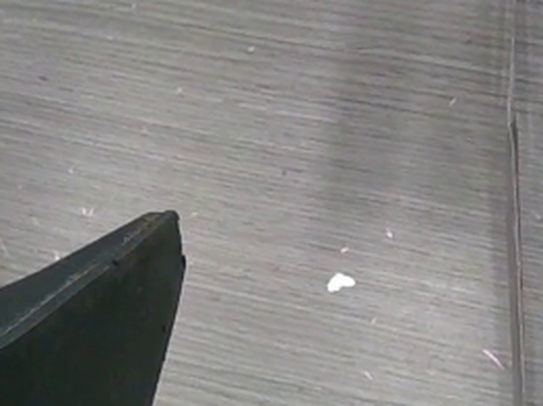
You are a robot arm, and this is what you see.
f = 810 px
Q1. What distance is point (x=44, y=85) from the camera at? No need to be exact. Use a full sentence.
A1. The estimated depth of point (x=44, y=85) from the camera is 34 centimeters.

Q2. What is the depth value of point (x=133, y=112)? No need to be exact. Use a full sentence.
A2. In camera coordinates, point (x=133, y=112) has a depth of 33 centimeters.

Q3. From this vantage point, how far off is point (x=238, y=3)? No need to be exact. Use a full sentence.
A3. Relative to the camera, point (x=238, y=3) sits at a depth of 31 centimeters.

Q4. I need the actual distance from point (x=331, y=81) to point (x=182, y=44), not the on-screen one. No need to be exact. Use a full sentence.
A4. The straight-line distance between point (x=331, y=81) and point (x=182, y=44) is 6 centimeters.

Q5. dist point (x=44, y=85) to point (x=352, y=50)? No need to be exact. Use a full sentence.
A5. Point (x=44, y=85) and point (x=352, y=50) are 13 centimeters apart.

